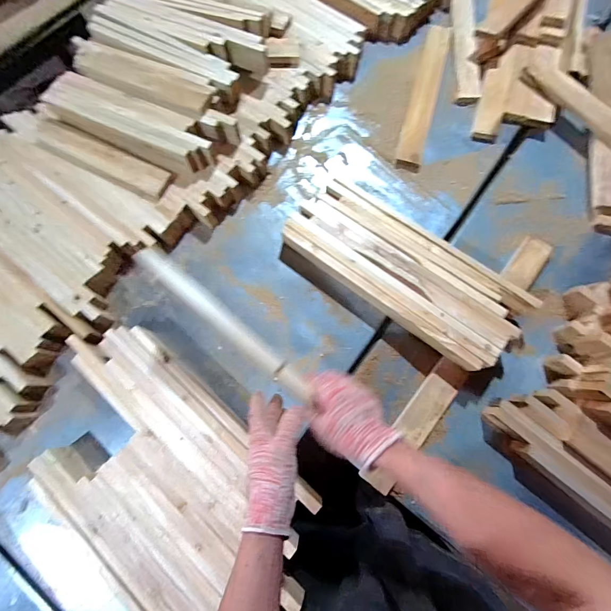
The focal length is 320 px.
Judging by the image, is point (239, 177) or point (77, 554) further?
point (239, 177)

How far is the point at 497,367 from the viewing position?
0.681 m

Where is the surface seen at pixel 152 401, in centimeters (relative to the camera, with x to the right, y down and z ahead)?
(-28.9, 18.2, 60.7)

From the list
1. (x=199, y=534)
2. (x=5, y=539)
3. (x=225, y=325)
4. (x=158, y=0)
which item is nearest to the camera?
(x=225, y=325)

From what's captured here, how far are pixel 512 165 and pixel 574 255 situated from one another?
26.2 cm

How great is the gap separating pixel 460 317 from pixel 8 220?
0.976 metres

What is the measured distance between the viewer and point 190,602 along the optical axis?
515 millimetres

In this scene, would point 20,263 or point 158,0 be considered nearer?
point 20,263

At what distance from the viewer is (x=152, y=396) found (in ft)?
2.001

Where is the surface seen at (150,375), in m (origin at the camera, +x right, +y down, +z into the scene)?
(-0.301, 0.136, 0.621)

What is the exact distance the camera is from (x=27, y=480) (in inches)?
23.54

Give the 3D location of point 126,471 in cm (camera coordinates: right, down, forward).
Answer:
(-31.9, 29.5, 57.2)

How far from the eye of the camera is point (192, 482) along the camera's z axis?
0.567 m

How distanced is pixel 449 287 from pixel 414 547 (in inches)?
18.53

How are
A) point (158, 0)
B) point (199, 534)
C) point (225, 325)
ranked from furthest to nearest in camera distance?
point (158, 0) → point (199, 534) → point (225, 325)

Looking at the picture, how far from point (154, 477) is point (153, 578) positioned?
0.154 metres

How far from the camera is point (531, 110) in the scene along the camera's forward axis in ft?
2.645

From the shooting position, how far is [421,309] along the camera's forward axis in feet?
2.072

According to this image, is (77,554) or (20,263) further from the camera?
(20,263)

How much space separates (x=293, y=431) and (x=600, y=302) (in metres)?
0.689

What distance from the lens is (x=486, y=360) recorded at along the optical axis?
602 millimetres

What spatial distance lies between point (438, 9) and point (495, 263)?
2.564 ft

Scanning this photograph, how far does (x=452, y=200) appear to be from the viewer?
2.496 ft
